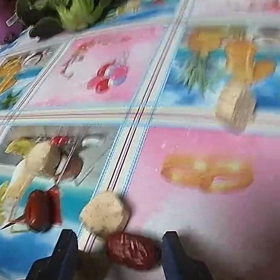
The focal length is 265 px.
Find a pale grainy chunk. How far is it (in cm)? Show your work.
Location: (104, 214)
Endpoints: (89, 231), (123, 199)
Span in the image = sqrt((123 - 89)^2 + (231 - 199)^2) = 47 px
Real span ≈ 2.5 cm
Depth = focal length * real span / span in the image = 265 * 2.5 / 47 = 14.1 cm
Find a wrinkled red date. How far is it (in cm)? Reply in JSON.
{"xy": [133, 250], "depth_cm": 11.9}
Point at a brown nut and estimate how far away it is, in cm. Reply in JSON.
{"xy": [88, 272], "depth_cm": 13.5}
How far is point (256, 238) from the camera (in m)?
0.113
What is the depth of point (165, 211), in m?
0.139
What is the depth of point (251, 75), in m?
0.171
